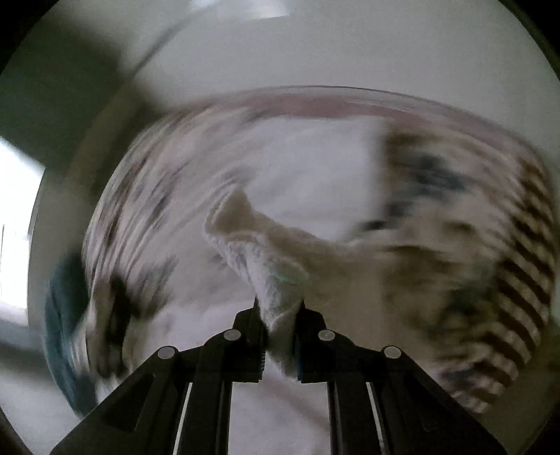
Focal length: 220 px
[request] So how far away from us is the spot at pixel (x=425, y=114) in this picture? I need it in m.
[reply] About 0.153 m
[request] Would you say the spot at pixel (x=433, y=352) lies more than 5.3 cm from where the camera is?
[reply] Yes
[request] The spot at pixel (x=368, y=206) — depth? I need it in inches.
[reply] About 6.2 in
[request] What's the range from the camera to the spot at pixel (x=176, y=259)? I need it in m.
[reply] About 0.248 m
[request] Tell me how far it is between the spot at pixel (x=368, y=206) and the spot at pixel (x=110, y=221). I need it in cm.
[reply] About 60.4 cm
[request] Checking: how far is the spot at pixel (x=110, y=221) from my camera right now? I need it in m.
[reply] About 0.454 m
